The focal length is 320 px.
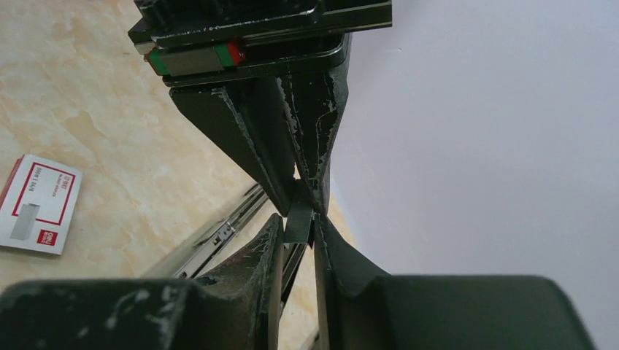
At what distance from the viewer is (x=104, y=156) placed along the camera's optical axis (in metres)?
0.28

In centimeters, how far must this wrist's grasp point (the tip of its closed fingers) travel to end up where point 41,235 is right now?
18.3

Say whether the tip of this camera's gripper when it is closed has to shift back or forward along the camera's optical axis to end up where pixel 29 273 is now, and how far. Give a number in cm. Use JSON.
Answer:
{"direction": "forward", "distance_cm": 5.2}

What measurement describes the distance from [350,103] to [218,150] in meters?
0.35

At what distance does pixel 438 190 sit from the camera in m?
0.60

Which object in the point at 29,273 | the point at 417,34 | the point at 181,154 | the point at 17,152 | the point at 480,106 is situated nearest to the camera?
the point at 29,273

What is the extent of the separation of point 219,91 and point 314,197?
61mm

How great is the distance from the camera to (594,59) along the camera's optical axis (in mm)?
481

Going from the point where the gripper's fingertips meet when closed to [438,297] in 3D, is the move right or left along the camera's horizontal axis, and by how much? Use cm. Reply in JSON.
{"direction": "right", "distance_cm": 1.7}

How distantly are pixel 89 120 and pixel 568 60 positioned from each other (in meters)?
0.66

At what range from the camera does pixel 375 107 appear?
2.144 feet

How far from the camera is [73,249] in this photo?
228 millimetres

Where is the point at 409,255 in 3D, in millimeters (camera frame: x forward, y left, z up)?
(626, -199, -156)

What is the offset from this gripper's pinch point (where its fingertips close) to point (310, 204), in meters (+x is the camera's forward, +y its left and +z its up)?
(0.001, -0.004, 0.008)

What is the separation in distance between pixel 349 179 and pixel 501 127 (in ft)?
0.98

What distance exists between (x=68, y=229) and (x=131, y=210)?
5.3cm

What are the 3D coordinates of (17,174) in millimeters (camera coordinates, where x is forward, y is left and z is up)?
(211, 198, 2)

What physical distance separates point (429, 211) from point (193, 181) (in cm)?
44.5

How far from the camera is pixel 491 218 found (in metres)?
0.56

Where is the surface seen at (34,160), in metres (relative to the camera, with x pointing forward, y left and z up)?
(0.222, 0.196, 0.012)

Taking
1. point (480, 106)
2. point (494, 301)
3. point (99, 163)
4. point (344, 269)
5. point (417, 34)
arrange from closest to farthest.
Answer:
point (494, 301) → point (344, 269) → point (99, 163) → point (480, 106) → point (417, 34)

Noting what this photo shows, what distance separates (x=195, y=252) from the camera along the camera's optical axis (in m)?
0.30

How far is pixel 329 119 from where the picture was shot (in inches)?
4.04

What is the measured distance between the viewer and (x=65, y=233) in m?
0.22

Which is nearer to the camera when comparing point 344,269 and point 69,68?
point 344,269

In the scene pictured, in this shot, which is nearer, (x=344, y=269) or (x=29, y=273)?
(x=344, y=269)

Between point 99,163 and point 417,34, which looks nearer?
point 99,163
